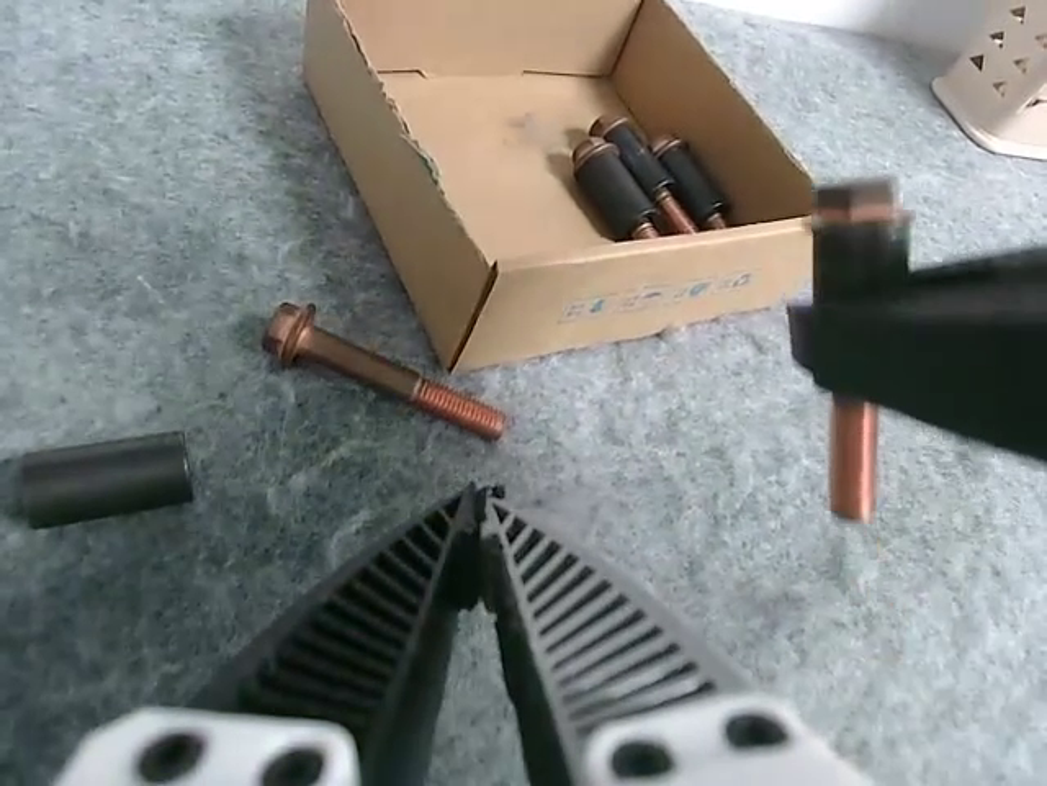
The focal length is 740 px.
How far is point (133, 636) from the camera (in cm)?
16.6
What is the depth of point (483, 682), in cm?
18.5
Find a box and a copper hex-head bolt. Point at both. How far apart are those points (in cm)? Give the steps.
Box: pixel (455, 105), depth ≈ 31.1 cm
Copper hex-head bolt: pixel (292, 339), depth ≈ 20.8 cm
Offset across the image ≈ 11.2 cm
Depth offset = 31.1 − 20.8 = 10.3 cm
Total distance = √(offset across the image² + depth offset²) = √(11.2² + 10.3²) = 15.2 cm
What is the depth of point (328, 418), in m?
0.212
